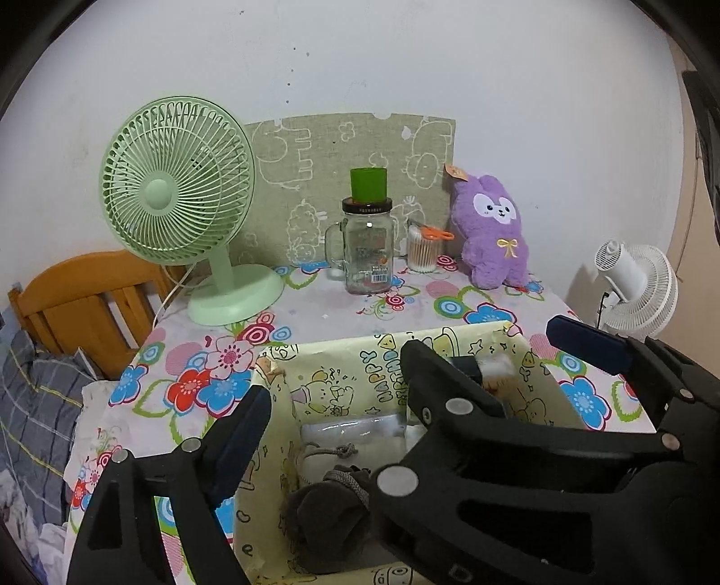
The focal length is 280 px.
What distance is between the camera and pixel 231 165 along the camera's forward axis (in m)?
0.240

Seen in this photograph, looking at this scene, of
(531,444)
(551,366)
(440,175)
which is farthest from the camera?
(440,175)

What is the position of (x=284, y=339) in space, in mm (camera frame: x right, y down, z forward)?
(-100, 32, 341)

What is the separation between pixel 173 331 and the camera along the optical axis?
0.356 m

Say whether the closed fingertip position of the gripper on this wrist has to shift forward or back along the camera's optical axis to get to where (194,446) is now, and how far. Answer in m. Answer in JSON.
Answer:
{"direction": "back", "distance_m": 0.062}

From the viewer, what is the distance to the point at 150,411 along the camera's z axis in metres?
0.234

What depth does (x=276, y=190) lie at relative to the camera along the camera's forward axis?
1.466ft

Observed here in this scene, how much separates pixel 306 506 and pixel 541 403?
0.524 feet

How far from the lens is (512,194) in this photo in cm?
49.0

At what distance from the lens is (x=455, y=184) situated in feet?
1.482

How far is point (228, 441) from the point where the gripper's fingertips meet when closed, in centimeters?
7.1

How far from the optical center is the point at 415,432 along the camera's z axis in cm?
17.5

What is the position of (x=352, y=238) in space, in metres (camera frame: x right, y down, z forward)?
(-0.015, -0.106, 0.376)

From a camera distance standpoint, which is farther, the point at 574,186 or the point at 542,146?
the point at 574,186

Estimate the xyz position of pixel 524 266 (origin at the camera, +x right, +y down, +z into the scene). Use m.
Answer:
(0.283, -0.084, 0.423)

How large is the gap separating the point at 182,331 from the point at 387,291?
1.073ft

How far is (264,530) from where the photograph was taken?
0.097 metres

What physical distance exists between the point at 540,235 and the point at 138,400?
0.822 meters

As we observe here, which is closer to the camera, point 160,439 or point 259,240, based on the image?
point 160,439

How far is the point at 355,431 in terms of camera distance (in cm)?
21.6

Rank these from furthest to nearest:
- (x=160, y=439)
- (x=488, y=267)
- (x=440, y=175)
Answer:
1. (x=440, y=175)
2. (x=488, y=267)
3. (x=160, y=439)

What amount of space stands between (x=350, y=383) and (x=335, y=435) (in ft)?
0.176

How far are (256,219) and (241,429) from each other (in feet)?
1.556

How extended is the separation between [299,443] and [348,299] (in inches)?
9.87

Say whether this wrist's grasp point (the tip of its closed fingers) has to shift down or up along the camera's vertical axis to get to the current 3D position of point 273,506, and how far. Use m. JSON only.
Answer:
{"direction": "down", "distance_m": 0.068}

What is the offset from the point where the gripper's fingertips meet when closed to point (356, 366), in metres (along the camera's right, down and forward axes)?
(-0.004, 0.001, 0.061)

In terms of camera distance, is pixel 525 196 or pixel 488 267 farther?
pixel 525 196
